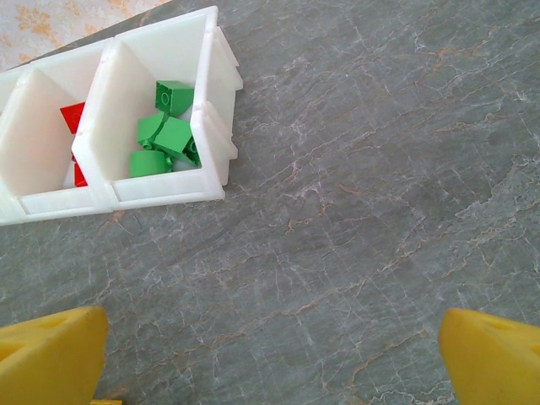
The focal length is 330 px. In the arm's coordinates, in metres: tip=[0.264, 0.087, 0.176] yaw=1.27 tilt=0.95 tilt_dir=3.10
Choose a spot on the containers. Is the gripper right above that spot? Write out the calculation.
Containers: at (211, 160)
Going straight down, the gripper lands at: (352, 344)
Offset right in the image ≈ -0.093 m
Offset up in the image ≈ 0.139 m
Image right, in the arm's axes = (cos(yaw), sin(yaw)) = (cos(1.27), sin(1.27)) = (0.296, 0.955)
Image up, in the arm's axes = (-sin(yaw), cos(yaw)) = (-0.955, 0.296)
Move = offset right × image right + offset up × image up = -0.093 × (0.296, 0.955) + 0.139 × (-0.955, 0.296) = (-0.160, -0.048) m
New position = tip + move = (0.264, 0.087) + (-0.160, -0.048) = (0.104, 0.039) m
Length of the move = √((-0.160)² + (-0.048)²) = 0.167 m
Lined up (within 0.02 m)? 0.167 ≥ 0.02, so no
